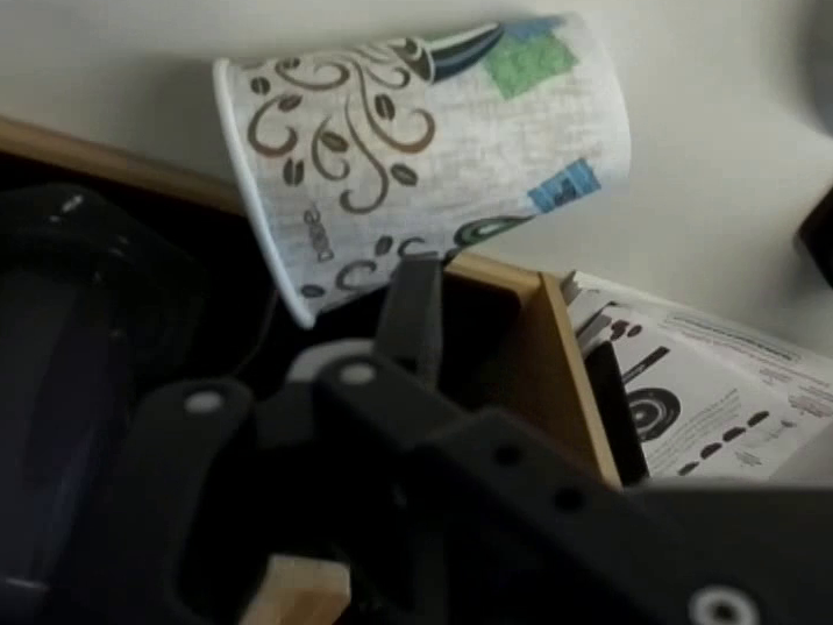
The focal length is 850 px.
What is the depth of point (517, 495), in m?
0.086
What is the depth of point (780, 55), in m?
0.324
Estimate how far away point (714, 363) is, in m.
0.424
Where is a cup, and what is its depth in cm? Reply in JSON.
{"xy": [413, 140], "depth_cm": 24.3}
